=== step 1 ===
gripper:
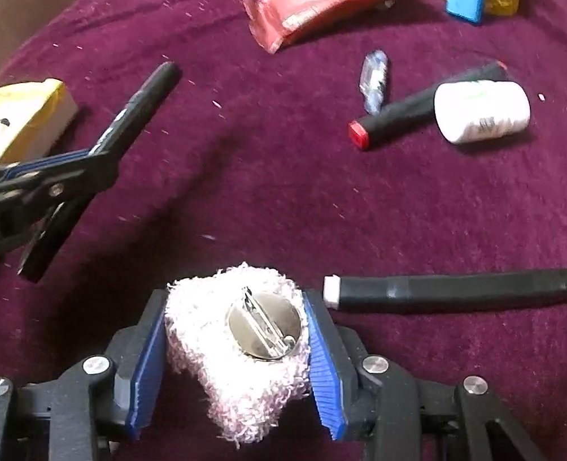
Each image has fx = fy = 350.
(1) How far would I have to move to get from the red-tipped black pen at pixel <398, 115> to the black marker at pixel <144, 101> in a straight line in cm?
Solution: 15 centimeters
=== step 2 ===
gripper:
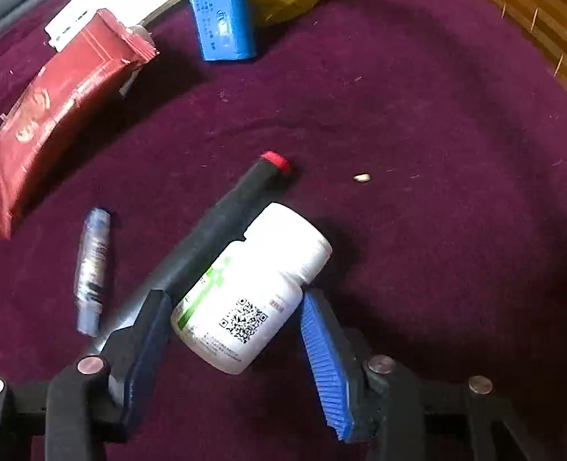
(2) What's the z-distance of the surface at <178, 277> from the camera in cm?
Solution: 14 centimeters
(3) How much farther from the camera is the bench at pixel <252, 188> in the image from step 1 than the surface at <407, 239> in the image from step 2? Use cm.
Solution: 6 centimeters
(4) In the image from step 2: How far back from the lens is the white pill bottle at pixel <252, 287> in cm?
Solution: 11 centimeters
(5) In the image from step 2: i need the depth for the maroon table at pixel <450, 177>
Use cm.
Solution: 15 centimeters
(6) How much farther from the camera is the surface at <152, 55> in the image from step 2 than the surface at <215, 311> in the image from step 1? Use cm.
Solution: 7 centimeters
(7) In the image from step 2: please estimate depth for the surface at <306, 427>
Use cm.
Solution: 12 centimeters
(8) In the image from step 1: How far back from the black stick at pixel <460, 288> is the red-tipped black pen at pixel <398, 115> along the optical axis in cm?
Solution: 6 centimeters
